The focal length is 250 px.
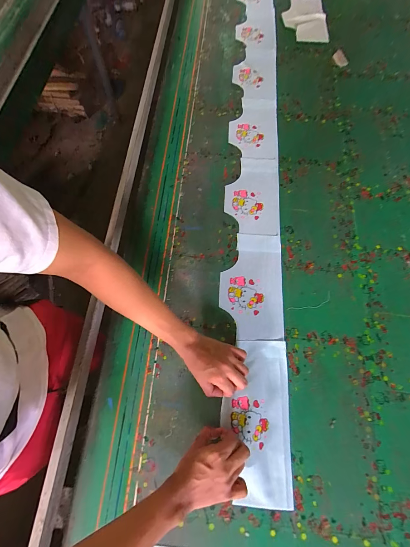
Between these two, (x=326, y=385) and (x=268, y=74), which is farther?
(x=268, y=74)

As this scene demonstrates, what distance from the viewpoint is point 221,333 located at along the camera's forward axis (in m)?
0.593

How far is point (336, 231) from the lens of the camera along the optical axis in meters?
0.693

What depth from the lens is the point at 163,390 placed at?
54.9 centimetres

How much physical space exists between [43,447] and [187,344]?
1.328ft

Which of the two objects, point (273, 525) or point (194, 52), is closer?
point (273, 525)

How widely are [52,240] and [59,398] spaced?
0.454 metres

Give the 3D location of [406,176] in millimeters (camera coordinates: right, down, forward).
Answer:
(612, -296, 771)

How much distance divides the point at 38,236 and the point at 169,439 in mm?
459

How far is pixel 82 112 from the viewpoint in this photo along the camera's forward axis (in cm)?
226.5

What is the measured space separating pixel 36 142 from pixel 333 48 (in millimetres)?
2396

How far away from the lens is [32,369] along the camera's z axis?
0.503 m

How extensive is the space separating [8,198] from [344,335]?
2.173 feet

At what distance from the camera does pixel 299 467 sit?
1.665 feet

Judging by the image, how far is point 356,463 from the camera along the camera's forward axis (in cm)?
51.0

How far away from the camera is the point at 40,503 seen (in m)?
0.488

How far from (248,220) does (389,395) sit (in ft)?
1.718

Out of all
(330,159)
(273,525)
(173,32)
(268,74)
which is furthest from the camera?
(173,32)

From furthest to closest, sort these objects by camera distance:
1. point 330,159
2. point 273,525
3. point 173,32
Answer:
point 173,32 > point 330,159 > point 273,525

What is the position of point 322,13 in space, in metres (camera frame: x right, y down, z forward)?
(0.491, -1.082, 1.057)

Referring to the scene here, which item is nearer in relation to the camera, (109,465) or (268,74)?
(109,465)

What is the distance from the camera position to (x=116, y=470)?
1.634 ft

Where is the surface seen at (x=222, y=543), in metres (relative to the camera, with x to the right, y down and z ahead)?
(0.033, 0.493, 0.464)
